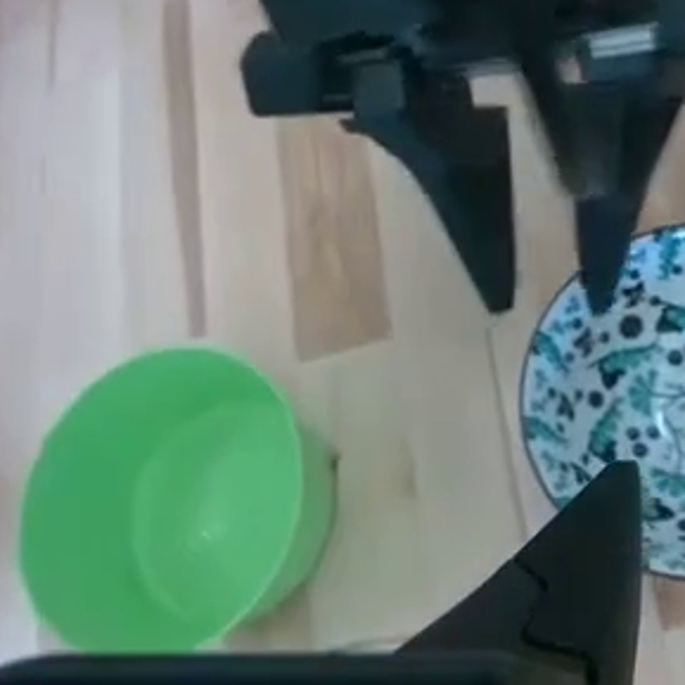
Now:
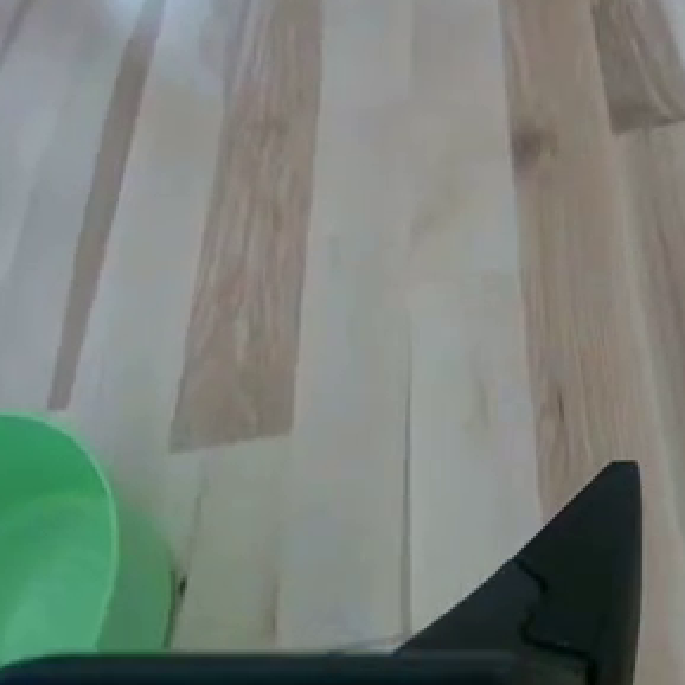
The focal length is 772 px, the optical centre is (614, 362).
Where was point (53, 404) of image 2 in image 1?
[194, 333]
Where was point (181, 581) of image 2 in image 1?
[334, 459]
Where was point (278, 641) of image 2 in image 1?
[417, 493]
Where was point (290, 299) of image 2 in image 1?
[367, 225]
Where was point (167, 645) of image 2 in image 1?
[333, 506]
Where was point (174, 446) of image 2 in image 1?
[301, 357]
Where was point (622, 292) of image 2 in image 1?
hidden
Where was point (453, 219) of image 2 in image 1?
hidden
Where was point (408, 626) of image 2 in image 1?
[514, 472]
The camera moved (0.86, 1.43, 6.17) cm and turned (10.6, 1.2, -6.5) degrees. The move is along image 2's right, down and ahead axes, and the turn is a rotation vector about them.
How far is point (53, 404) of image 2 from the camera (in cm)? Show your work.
Same point in image 1: (194, 333)
Lens distortion: too large to triangulate
Depth by eye ≈ 28.9 cm
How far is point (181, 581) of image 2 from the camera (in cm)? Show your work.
Same point in image 1: (334, 459)
Lens distortion: small
Without the rotation = (334, 459) rotated by (-10.6, -1.2, 6.5) degrees = (287, 575)
Parallax in x = 287 - 181 = 106 px
Pixels from centre = 287 - 614 = -327 px
Depth = (focal length × move right - pixels from centre × move ahead) / parallax = (772 × 0.86 - (-327) × 6.17) / 106 = (663.92 - (-2017.59)) / 106 = 2681.51 / 106 = 25.3 cm
